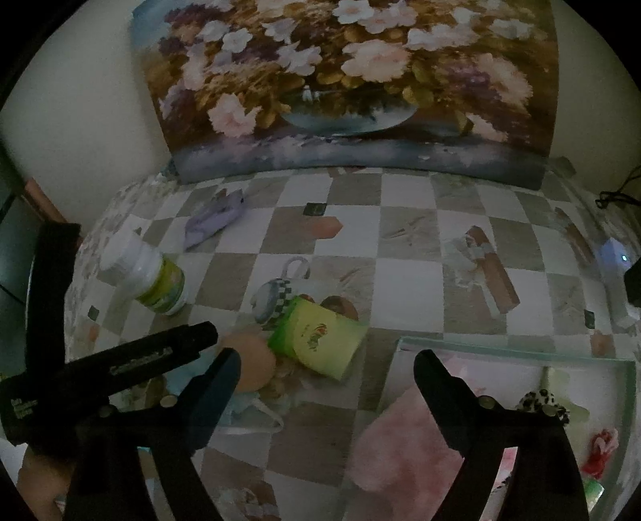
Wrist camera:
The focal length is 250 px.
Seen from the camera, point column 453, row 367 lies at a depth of 16.1cm.
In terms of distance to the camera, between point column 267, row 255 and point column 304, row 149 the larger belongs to point column 304, row 149.
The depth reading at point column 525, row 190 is 24.0cm.
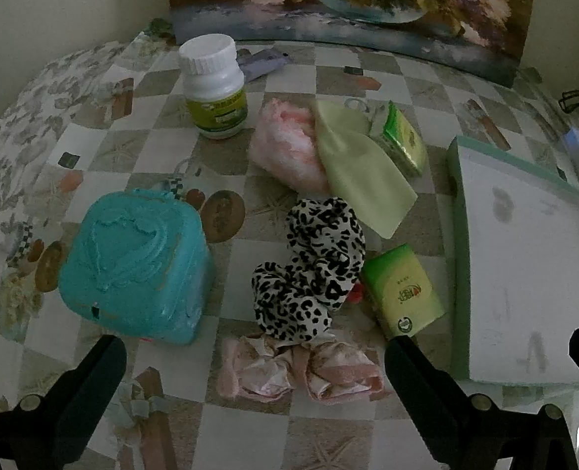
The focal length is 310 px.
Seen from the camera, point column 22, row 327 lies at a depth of 20.7cm.
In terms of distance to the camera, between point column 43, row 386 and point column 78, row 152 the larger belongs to point column 78, row 152.
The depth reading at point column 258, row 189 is 28.2cm.
